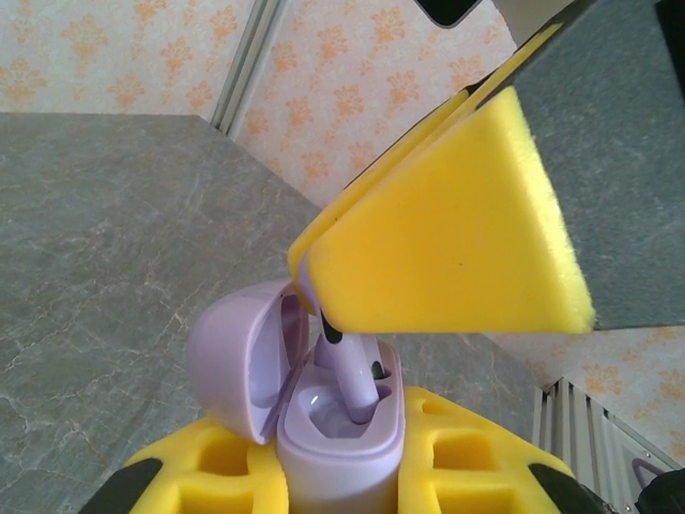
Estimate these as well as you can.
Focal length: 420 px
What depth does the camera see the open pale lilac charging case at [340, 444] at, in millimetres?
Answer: 60 mm
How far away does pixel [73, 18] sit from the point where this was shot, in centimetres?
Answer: 48.5 cm
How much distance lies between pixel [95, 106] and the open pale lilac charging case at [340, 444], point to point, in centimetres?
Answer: 65.8 cm
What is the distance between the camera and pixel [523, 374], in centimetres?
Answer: 59.6 cm
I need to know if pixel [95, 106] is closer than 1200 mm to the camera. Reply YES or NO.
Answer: YES
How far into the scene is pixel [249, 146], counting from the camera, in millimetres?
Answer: 796 mm
